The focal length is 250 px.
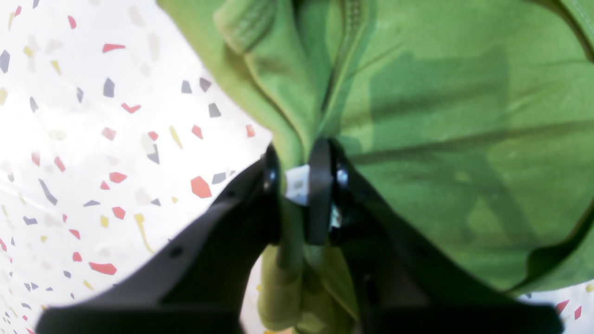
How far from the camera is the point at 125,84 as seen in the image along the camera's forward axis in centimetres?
13.0

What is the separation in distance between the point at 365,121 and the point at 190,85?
8.7cm

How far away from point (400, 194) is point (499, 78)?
0.065 meters

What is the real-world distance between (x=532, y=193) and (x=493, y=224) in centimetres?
2.1

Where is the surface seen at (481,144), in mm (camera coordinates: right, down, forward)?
(81, -12, 113)

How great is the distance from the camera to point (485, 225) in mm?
121

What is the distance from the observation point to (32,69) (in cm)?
13.6

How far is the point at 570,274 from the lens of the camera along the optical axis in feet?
0.395

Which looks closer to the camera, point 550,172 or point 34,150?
point 550,172

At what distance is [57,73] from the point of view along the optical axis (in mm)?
134

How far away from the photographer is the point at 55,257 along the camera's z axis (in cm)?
17.5

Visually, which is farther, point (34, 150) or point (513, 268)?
point (34, 150)

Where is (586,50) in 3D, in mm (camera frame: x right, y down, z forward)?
(118, -49, 101)

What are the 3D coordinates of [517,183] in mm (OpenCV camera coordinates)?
(98, 6, 114)

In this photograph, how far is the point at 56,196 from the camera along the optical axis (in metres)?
0.158

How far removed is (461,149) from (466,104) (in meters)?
0.020

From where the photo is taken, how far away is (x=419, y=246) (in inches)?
2.55

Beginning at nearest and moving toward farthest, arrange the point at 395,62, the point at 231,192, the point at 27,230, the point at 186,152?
the point at 231,192, the point at 395,62, the point at 186,152, the point at 27,230

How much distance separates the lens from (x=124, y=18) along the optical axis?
4.75 inches

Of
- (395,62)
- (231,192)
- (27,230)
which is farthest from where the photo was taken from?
(27,230)

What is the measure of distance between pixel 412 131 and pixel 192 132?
0.108m

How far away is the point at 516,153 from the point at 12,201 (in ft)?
0.969
